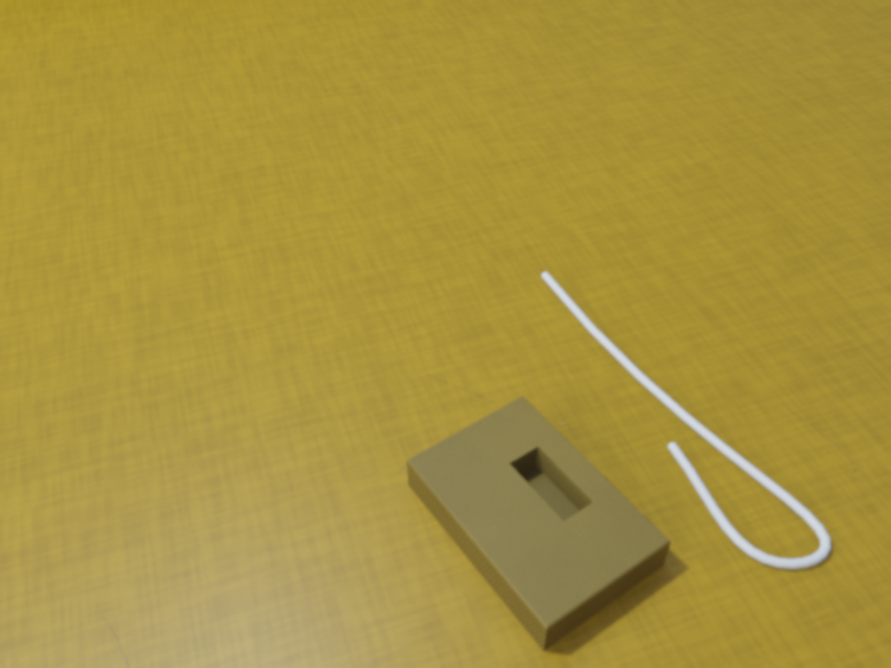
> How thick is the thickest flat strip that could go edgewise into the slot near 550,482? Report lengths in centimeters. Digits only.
1.2
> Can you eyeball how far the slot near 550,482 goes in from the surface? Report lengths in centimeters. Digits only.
1.0
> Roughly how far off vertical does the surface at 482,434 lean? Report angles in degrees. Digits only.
90
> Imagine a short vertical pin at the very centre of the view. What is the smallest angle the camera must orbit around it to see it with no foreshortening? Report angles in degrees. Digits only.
45
